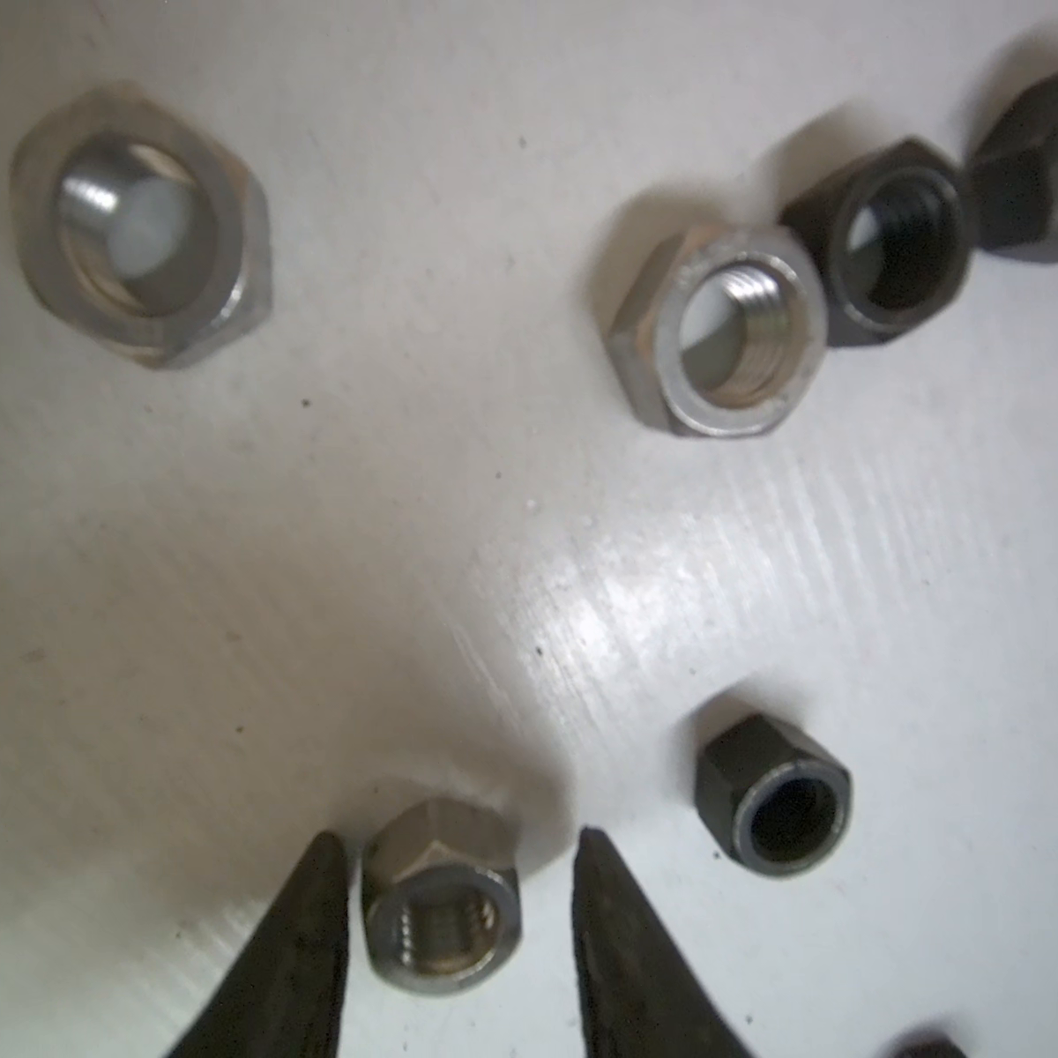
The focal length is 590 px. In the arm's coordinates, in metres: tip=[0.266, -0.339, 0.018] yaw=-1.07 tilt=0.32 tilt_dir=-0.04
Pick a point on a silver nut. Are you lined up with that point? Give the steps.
Silver nut: pixel (440, 892)
Spot straight below the gripper: (466, 860)
Error right in the picture ≈ -0.004 m
Error up in the picture ≈ -0.003 m
Picture right, in the arm's axes = (cos(yaw), sin(yaw)) = (cos(-1.07), sin(-1.07)) = (0.480, -0.877)
Picture up, in the arm's axes = (-sin(yaw), cos(yaw)) = (0.877, 0.480)
Move = error right × picture right + error up × picture up = -0.004 × (0.480, -0.877) + (-0.003) × (0.877, 0.480) = (-0.005, 0.002) m
Target = tip + move = (0.266, -0.339) + (-0.005, 0.002) = (0.261, -0.337) m
Length of the move = √((-0.005)² + 0.002²) = 0.005 m
Lined up (within 0.02 m)? 0.005 < 0.02, so yes
